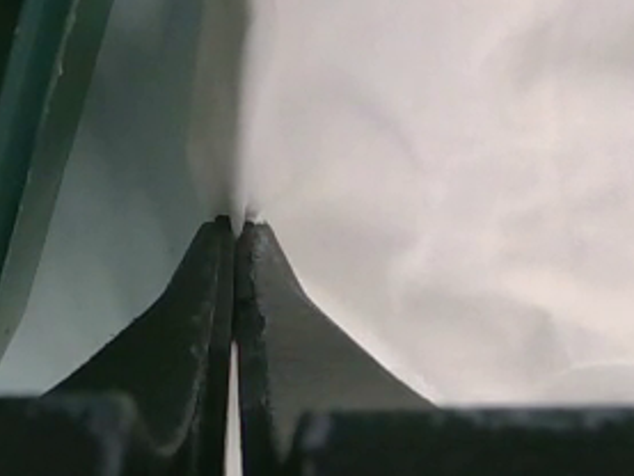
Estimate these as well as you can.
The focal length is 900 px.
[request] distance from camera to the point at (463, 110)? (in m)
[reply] 0.182 metres.
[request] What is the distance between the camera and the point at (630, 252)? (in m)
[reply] Somewhere near 0.195 metres.
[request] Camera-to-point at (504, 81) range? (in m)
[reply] Its depth is about 0.180 metres.
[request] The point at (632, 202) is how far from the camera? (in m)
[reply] Its depth is about 0.191 metres.
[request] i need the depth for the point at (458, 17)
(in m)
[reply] Depth: 0.174 metres.
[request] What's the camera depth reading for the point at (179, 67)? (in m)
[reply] 0.177 metres or so.
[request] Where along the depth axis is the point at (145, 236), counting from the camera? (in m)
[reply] Estimated at 0.191 metres.
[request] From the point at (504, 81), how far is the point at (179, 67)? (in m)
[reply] Around 0.065 metres.
